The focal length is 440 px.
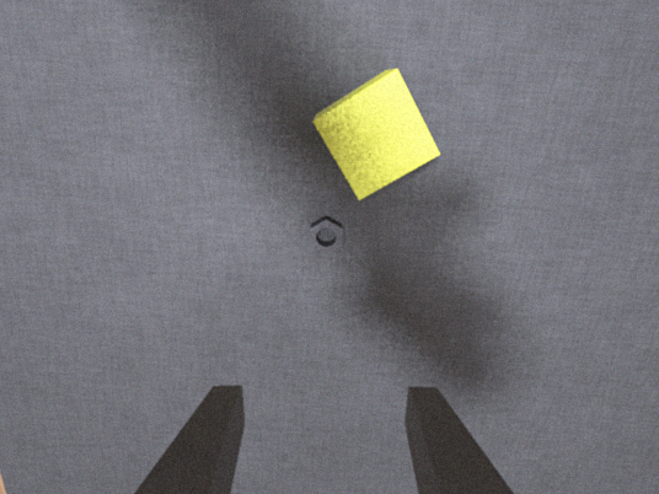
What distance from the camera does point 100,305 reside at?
38.9cm

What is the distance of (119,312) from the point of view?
0.392 metres

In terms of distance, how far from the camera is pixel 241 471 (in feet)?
1.513

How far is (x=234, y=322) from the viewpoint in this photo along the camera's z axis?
0.395 metres

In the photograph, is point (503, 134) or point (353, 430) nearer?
point (503, 134)

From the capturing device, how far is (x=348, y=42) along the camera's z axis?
0.312 meters

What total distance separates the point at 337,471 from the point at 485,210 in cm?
31.0

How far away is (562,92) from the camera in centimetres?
32.3

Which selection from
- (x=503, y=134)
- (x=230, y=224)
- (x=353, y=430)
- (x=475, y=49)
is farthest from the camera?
(x=353, y=430)

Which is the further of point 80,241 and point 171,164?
point 80,241

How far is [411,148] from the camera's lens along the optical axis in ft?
0.917

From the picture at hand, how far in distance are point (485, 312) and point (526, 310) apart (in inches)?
1.43

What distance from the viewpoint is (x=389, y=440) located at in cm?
44.4

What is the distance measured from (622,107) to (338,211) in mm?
224

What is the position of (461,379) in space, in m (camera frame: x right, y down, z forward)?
(0.126, 0.126, 0.416)

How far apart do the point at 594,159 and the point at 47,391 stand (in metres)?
0.535

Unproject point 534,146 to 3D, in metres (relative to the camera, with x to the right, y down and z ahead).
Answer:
(0.156, -0.077, 0.337)
